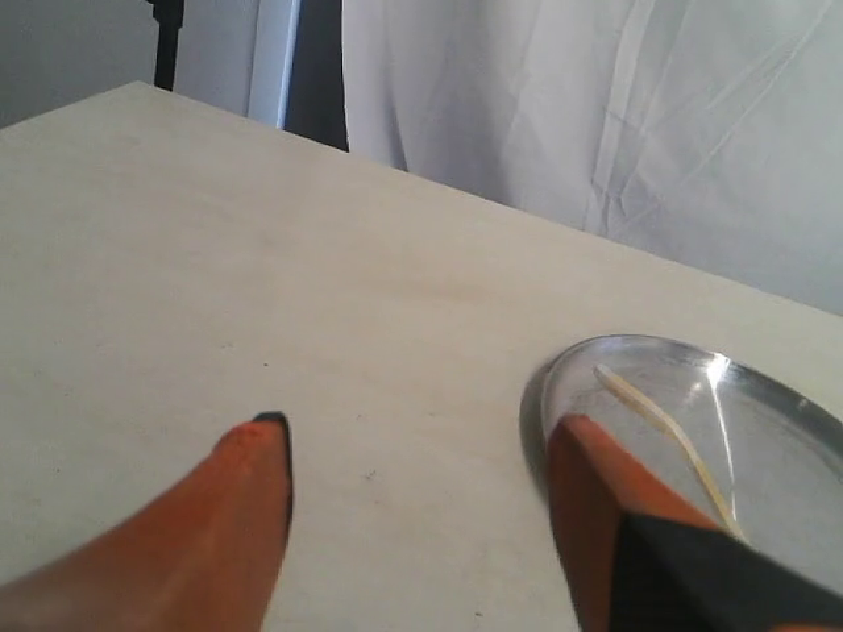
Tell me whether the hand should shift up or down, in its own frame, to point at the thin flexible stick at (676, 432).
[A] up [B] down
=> B
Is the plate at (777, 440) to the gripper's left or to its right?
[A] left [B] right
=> B
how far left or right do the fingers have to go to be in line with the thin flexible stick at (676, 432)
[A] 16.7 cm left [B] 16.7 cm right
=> B
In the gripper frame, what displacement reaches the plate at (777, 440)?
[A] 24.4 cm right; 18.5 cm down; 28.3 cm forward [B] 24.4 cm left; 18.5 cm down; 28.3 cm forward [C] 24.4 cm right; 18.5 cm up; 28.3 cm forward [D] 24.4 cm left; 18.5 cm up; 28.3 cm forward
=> A
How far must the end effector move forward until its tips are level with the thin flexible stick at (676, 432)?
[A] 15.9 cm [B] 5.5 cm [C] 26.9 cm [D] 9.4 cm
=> C
